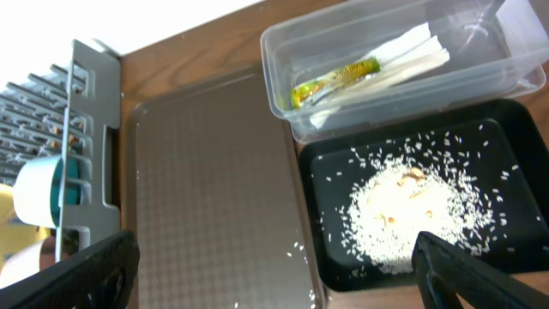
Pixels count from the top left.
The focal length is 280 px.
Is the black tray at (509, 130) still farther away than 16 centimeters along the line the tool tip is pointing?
Yep.
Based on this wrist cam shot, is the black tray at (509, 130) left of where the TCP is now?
Nope.
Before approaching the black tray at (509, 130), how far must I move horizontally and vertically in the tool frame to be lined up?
29.2 centimeters to the right and 4.4 centimeters down.
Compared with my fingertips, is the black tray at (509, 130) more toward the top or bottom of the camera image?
Top.
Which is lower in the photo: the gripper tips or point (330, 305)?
Point (330, 305).
